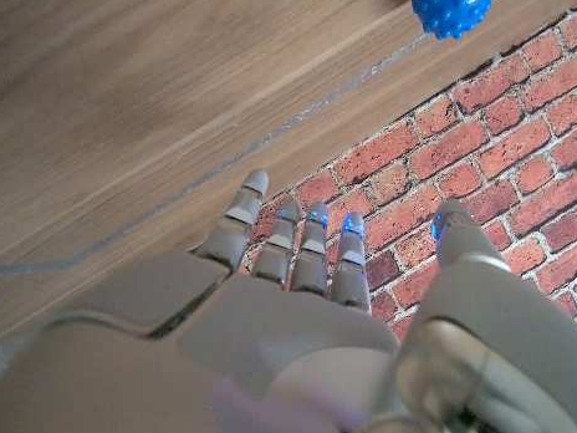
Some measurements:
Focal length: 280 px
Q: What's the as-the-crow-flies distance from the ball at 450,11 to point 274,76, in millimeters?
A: ~141mm
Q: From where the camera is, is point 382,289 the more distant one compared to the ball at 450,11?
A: yes
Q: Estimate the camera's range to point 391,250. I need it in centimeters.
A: ~55.4cm
